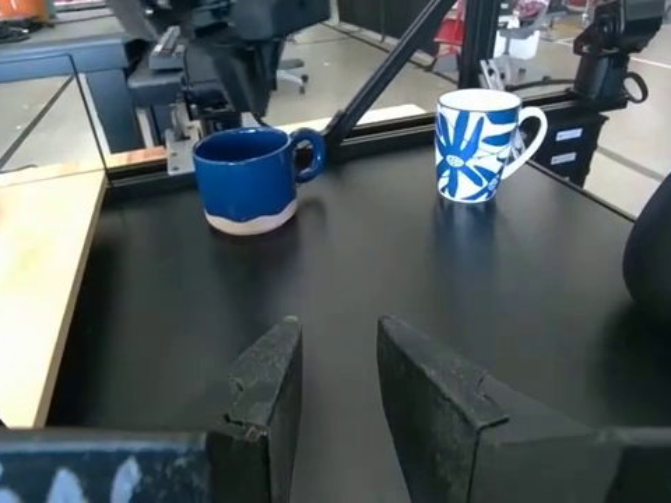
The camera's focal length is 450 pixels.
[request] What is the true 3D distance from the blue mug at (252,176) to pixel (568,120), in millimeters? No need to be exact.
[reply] Approx. 541 mm
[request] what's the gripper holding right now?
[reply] nothing, it's empty
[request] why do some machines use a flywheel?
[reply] a flywheel stores spinning energy and helps keep the machine's speed steady.
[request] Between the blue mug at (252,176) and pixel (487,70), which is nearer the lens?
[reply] The blue mug at (252,176)
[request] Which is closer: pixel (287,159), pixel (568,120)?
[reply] Pixel (287,159)
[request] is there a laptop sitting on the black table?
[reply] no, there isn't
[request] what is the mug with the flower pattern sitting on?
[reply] the flower-patterned mug is on the black tabletop.
